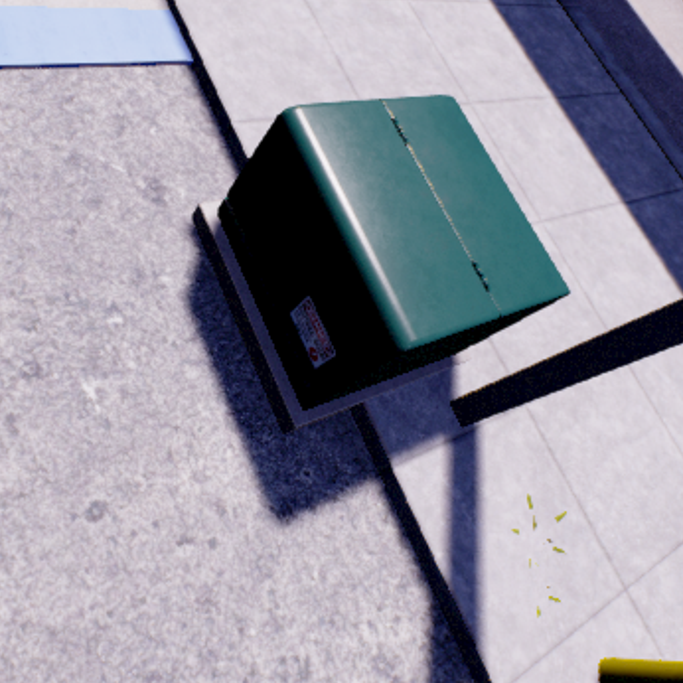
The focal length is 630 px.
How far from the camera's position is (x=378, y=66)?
209 inches

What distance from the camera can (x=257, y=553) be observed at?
339 centimetres

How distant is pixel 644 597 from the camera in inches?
177

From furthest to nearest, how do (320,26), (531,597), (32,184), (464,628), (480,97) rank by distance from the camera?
(480,97) → (320,26) → (531,597) → (464,628) → (32,184)

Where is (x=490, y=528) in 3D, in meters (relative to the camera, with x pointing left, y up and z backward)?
(-0.85, -1.09, -4.07)

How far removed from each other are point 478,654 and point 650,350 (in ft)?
6.08

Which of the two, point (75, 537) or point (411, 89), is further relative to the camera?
point (411, 89)

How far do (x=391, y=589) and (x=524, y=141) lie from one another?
4.13 meters

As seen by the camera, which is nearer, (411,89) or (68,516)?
(68,516)

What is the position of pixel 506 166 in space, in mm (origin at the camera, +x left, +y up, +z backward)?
(-1379, 1536, -5638)

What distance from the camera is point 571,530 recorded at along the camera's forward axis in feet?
14.4

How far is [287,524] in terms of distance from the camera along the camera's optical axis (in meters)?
3.54

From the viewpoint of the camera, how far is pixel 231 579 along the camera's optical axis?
327cm

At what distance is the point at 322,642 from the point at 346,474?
0.89 meters

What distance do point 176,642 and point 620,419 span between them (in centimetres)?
357

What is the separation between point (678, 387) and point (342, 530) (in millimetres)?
3326

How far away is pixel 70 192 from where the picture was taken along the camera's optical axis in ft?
11.7

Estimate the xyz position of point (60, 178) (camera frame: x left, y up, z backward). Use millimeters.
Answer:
(1711, 990, -3549)

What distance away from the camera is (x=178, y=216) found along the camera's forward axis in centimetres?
389

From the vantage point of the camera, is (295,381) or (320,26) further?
(320,26)

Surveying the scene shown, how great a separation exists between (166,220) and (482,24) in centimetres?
436

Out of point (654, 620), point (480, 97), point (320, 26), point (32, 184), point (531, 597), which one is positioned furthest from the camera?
point (480, 97)

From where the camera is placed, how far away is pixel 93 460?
10.2 feet
